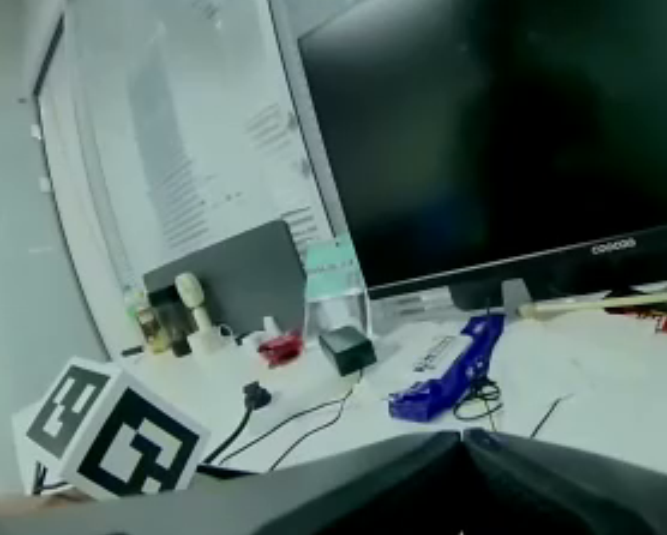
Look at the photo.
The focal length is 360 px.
At what distance from the camera does the point at (313, 298) appear?
0.708 metres.
How far is it from the point at (185, 80) over to the point at (169, 109)?
Straight line: 0.128 metres.
I want to know how far the point at (272, 173) is from the point at (356, 10).
roughly 0.426 metres
How far does the point at (169, 109) lie from the point of view of this shot?
Around 1.036 metres.
From where this photo was taken, how far away is the point at (356, 10)?
Close to 0.387 metres.
Camera distance of the point at (632, 99)?
That's 0.231 metres.
What distance separates the point at (135, 293) from the camera?
1.285 metres, roughly.
